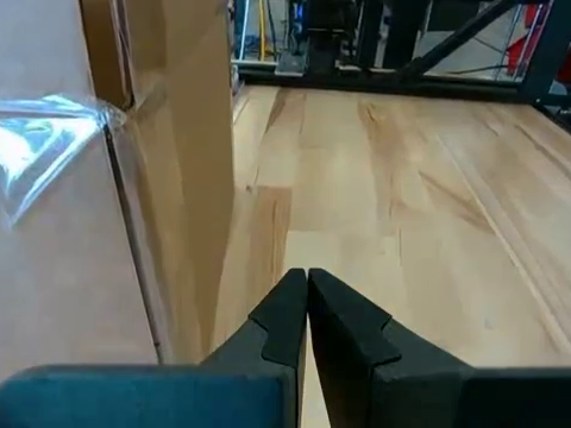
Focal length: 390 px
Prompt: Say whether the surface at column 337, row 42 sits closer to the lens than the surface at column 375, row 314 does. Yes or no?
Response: No.

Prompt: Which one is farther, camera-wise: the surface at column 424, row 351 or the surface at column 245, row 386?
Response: surface at column 424, row 351

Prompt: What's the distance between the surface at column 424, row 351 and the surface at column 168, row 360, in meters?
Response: 0.108

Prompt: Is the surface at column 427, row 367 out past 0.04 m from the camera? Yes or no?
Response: Yes.

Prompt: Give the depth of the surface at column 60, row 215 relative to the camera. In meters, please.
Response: 0.114

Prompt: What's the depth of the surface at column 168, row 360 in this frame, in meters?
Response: 0.142

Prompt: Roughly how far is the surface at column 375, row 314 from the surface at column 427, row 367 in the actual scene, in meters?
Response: 0.020

